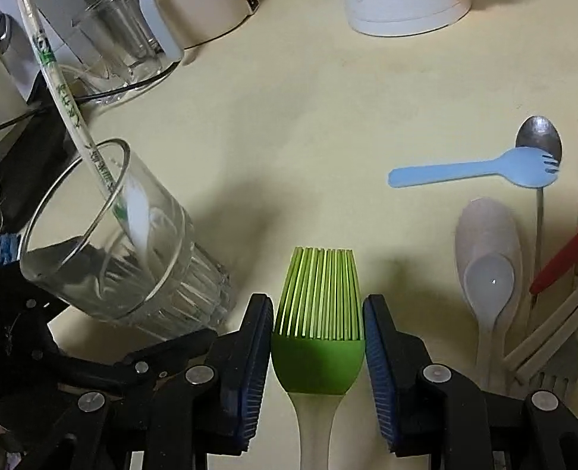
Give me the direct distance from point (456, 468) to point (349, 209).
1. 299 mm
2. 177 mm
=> 2
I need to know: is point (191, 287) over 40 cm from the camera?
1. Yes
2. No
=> 2
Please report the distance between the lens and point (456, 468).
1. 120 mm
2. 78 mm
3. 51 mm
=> 3
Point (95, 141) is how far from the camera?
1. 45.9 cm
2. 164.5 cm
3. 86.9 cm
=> 1
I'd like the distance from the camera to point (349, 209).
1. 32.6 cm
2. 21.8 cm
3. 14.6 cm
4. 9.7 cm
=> 2
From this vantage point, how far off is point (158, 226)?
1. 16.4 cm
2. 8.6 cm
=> 1
